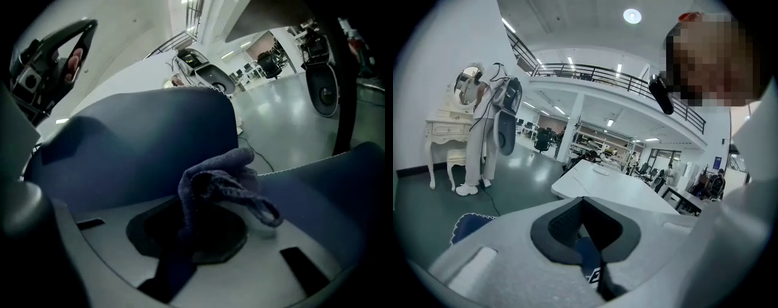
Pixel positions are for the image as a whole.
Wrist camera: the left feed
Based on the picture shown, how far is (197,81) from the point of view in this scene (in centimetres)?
88.7

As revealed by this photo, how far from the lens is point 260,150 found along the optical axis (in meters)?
0.811

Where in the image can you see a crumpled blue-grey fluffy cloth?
(220,177)

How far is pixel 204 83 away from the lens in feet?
2.685

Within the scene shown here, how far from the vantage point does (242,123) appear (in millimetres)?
1502

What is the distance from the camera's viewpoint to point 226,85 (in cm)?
86.7

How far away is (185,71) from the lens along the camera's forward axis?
824 mm

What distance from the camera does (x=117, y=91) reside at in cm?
145.6
